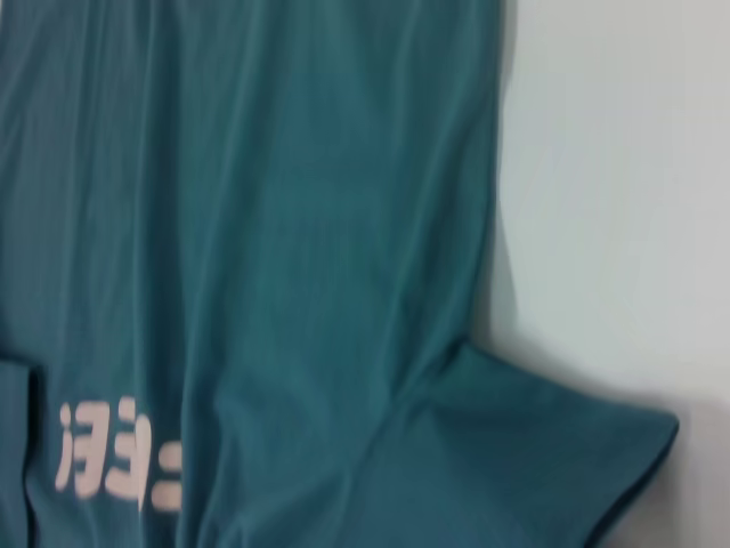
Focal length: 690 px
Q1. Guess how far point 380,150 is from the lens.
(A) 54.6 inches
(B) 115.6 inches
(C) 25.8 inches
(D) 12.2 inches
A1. (D) 12.2 inches

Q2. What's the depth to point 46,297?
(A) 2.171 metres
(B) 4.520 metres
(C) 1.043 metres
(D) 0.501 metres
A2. (D) 0.501 metres

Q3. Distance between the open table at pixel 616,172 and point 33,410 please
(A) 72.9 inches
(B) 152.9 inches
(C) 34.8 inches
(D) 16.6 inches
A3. (D) 16.6 inches

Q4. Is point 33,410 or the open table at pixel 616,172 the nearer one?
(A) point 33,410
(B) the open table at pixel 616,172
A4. (B) the open table at pixel 616,172

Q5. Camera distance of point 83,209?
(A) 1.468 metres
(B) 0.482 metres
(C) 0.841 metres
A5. (B) 0.482 metres

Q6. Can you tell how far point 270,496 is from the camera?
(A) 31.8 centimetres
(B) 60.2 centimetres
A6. (A) 31.8 centimetres

